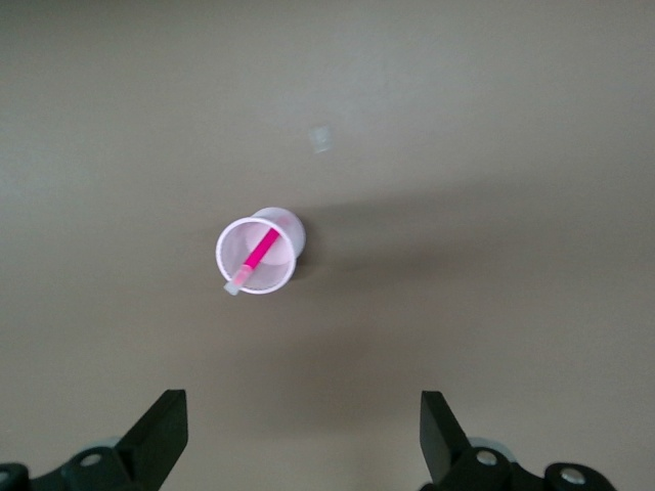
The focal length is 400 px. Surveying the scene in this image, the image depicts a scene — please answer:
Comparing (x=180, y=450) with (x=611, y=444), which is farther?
(x=611, y=444)

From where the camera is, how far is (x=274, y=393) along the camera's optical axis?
602mm

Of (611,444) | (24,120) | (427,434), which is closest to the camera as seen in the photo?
(427,434)

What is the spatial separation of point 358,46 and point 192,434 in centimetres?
61.8

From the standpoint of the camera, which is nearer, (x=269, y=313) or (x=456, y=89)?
(x=456, y=89)

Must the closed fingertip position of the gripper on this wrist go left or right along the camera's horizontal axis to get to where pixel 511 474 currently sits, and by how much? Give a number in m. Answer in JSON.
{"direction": "right", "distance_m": 0.056}

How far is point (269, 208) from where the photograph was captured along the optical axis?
0.52m

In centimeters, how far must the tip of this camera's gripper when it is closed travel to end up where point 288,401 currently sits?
47.4

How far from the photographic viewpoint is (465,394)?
0.58 metres

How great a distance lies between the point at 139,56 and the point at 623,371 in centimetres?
76.4

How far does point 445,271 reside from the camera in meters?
0.53

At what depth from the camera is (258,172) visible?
511 millimetres

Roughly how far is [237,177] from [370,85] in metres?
0.20

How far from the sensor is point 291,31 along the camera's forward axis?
46.1 cm

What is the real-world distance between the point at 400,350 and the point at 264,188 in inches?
11.59

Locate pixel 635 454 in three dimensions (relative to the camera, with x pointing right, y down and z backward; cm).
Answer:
(44.9, 30.3, -58.3)

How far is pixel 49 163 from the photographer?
52.9 cm

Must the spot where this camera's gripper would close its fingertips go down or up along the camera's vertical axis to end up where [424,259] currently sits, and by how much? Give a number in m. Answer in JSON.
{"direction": "up", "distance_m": 0.050}

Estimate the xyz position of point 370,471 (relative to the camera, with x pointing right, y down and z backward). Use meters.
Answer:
(0.064, 0.353, -0.629)

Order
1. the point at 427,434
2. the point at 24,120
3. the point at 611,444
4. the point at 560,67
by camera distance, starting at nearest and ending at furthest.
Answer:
the point at 427,434
the point at 560,67
the point at 24,120
the point at 611,444

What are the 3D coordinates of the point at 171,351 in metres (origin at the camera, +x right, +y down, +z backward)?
(-0.240, 0.153, -0.596)

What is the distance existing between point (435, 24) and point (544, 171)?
21.8 centimetres

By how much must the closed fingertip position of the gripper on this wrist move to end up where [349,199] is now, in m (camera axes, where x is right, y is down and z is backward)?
(0.035, -0.127, -0.348)

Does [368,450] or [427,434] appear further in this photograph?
[368,450]

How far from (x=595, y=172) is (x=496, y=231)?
0.13m

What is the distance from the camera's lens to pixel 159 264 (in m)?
0.56

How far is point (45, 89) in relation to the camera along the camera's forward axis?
50.2 cm
